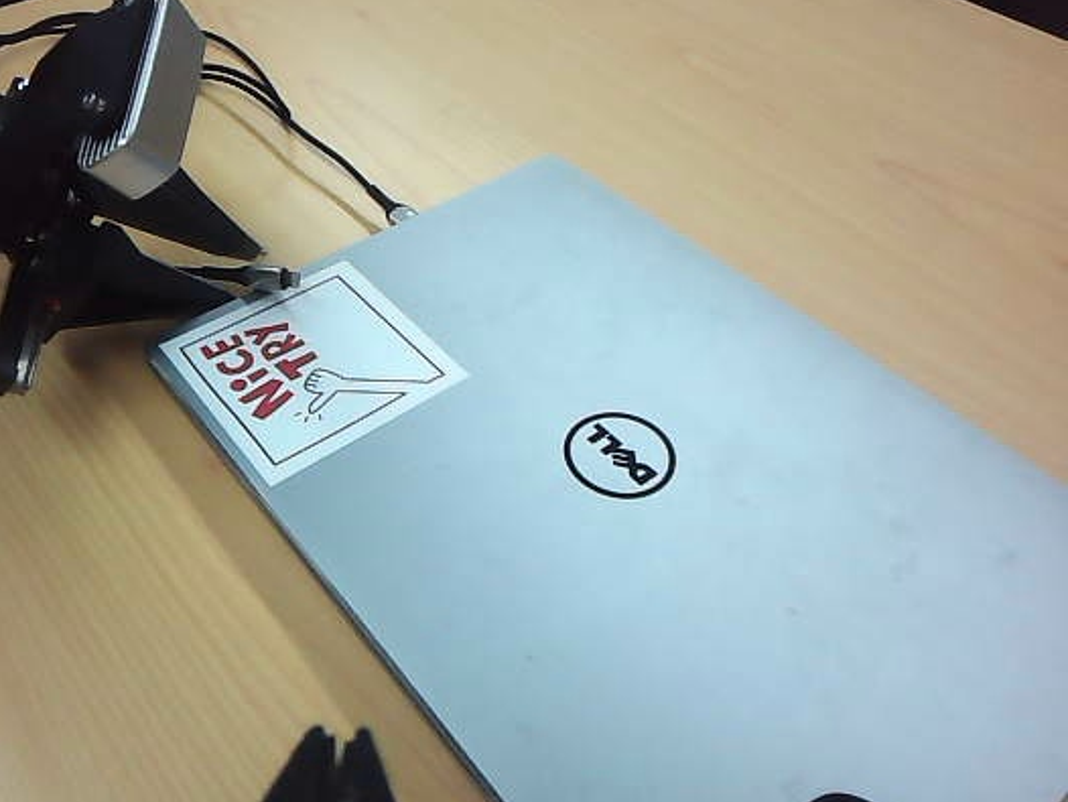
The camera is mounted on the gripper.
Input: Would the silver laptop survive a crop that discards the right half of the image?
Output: no
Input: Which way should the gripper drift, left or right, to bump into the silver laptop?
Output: right
